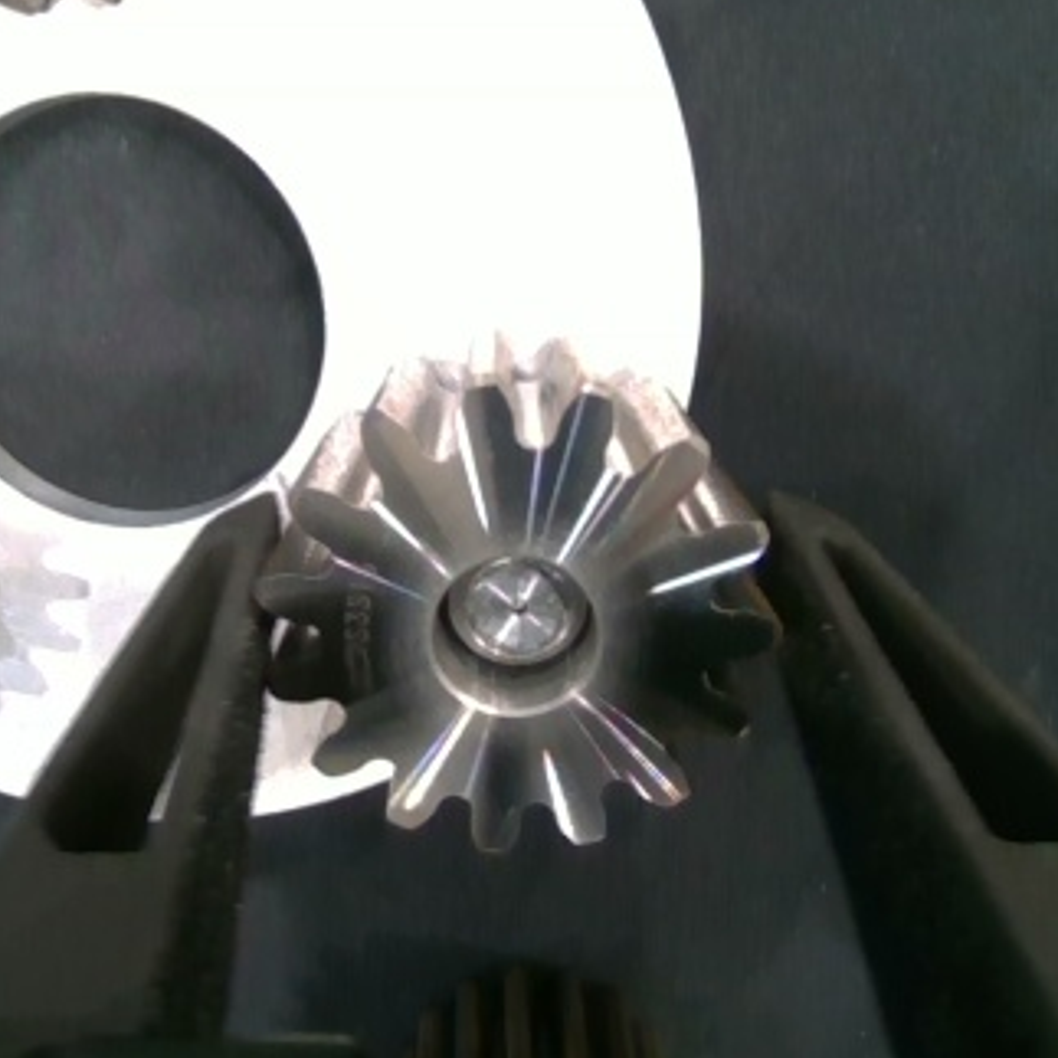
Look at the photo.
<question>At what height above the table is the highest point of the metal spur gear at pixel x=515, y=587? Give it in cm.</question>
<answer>4.2 centimeters</answer>
